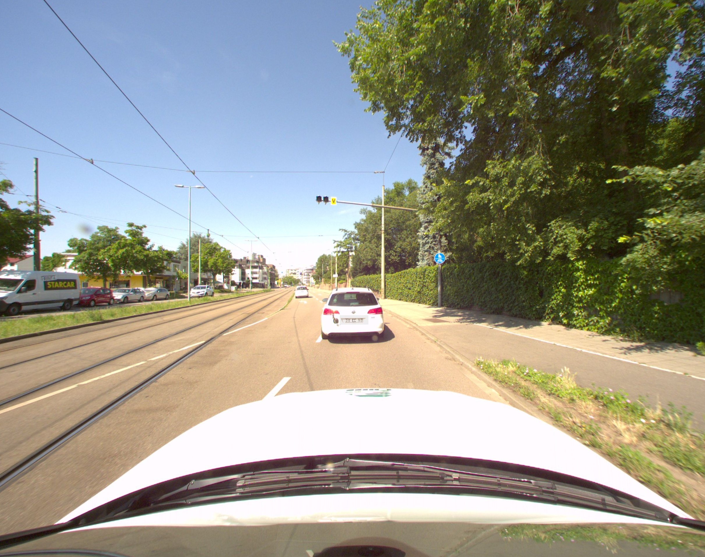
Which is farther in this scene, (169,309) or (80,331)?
(169,309)

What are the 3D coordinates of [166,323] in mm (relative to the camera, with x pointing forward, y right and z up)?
(11934, -7582, -1808)

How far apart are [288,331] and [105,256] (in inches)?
1376

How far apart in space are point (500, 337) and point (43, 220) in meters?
25.3

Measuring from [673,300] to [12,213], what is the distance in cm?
3173

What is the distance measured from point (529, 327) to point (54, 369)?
1098cm

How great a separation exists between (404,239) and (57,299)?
3446 centimetres

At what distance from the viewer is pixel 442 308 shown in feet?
48.8

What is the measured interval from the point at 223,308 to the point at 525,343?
18.4m

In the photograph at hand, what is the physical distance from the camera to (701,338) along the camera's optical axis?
5.59 metres

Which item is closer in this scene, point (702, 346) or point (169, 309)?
point (702, 346)

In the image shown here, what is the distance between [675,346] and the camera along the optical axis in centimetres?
534

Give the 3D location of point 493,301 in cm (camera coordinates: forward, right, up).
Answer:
(1190, 608, -96)

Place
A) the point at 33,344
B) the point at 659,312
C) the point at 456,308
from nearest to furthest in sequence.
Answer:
1. the point at 659,312
2. the point at 33,344
3. the point at 456,308

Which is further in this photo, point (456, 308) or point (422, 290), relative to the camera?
point (422, 290)

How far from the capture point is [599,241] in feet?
18.3

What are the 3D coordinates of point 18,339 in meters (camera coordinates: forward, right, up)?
(8.47, -9.47, -1.70)

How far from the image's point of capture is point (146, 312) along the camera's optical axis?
15.5 meters

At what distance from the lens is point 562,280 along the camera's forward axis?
8.40 meters

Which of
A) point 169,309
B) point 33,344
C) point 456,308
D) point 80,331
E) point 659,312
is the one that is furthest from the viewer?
point 169,309

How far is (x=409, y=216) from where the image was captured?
10.0 m

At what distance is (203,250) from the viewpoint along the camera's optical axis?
63.3 metres

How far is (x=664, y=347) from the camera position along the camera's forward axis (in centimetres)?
540
